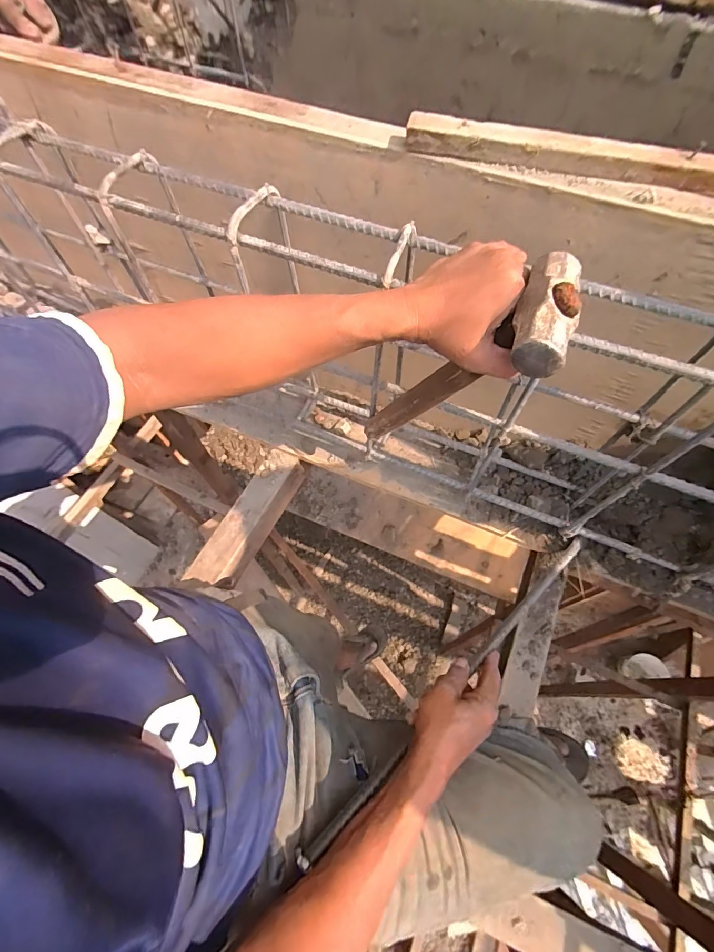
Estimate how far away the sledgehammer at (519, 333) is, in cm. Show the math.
Edge pixels: (375, 442), (572, 254)
Physical size across the line of sight ≈ 28.1 cm
Size in pixels = √((572 - 375)² + (442 - 254)²) = 272 px
Focal length ≈ 410 px
Distance = focal length × physical size / size in pixels = 410 × 28.1 / 272 = 42.4 cm
